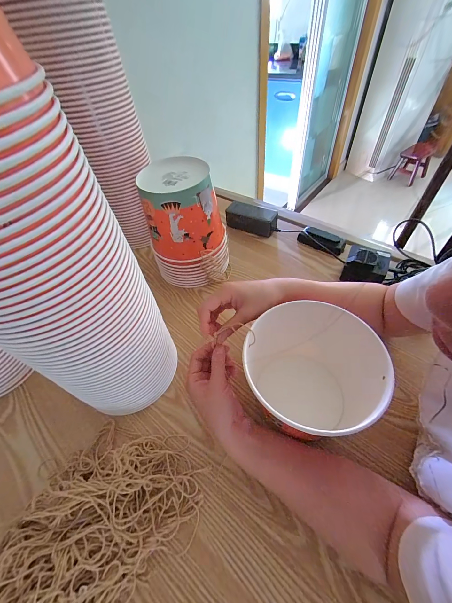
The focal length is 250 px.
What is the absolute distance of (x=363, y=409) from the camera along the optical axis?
1.179ft

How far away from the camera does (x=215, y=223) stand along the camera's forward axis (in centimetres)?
47.7

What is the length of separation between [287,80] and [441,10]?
0.983m

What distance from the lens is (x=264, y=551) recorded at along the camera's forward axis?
286mm

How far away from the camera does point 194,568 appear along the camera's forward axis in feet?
0.919

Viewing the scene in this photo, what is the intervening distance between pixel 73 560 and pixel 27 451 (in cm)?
17.6

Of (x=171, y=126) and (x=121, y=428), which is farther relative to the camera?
(x=171, y=126)

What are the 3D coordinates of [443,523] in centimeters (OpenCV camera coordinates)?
(18.5, 18.8, 21.1)

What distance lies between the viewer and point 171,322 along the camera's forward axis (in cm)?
48.8

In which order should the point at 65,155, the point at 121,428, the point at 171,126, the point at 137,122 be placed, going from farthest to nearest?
1. the point at 171,126
2. the point at 137,122
3. the point at 121,428
4. the point at 65,155

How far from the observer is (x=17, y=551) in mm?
260

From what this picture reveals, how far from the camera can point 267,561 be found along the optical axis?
28.0 centimetres

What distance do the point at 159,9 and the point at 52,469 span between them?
2.791ft

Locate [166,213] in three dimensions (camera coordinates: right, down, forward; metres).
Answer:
(-0.100, -0.148, 0.417)

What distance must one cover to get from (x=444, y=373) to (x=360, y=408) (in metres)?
0.114

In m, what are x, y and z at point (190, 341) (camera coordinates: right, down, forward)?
(-0.067, 0.075, 0.461)

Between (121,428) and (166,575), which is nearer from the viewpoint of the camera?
(166,575)

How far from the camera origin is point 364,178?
2.328 metres

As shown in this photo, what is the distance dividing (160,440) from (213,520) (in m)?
0.117

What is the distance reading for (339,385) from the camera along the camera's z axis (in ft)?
1.248

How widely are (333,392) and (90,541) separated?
13.85 inches

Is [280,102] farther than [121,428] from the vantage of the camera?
Yes

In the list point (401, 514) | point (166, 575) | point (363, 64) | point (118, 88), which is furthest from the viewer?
point (363, 64)
